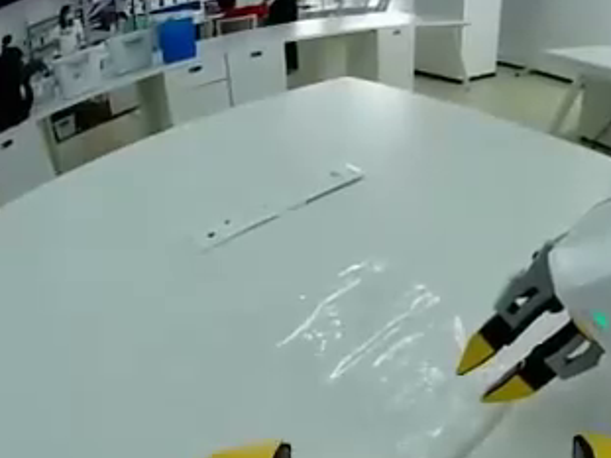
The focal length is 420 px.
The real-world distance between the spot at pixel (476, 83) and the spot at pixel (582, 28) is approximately 1.42 m.
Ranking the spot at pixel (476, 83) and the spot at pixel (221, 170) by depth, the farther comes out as the spot at pixel (476, 83).
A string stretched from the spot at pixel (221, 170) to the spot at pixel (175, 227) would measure 0.19 m.
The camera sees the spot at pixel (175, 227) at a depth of 0.62 m.
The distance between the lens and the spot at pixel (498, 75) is 4.12 m.
